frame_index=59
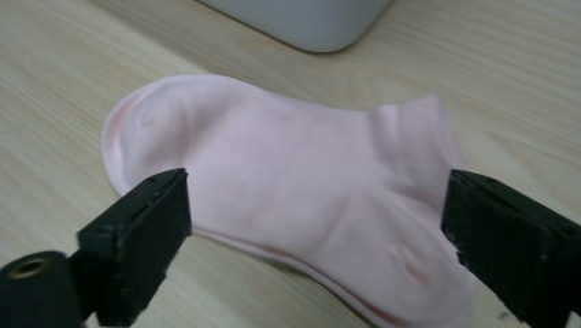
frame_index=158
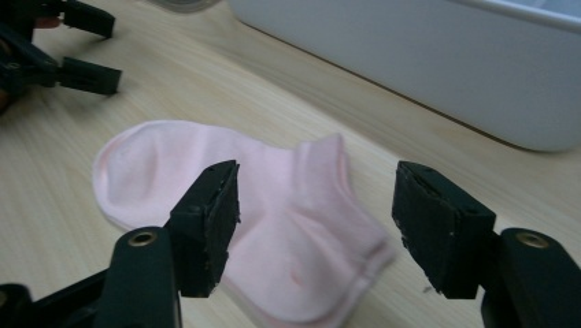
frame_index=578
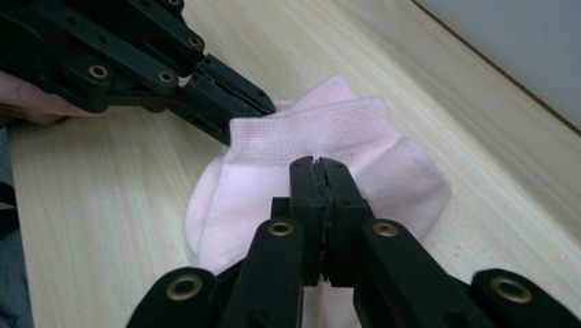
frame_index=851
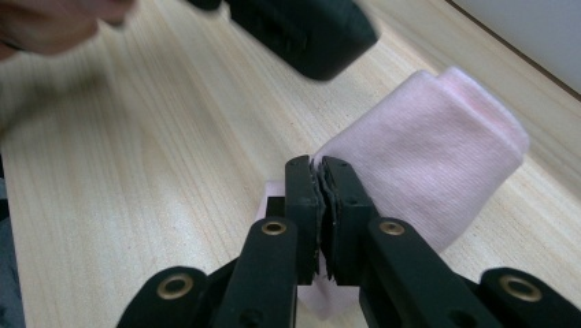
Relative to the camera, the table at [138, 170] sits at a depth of 141mm.
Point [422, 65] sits 160mm from the camera.
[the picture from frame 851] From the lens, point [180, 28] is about 185mm away.
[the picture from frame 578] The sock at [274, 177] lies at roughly 104mm from the camera.
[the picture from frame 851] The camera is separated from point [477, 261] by 114mm.
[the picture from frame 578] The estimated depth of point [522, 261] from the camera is 121mm.
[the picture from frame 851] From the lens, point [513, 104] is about 145mm away.
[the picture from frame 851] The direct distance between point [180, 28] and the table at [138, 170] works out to 98mm.
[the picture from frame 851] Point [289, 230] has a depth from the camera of 67mm.
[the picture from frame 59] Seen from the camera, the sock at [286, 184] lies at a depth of 150mm.
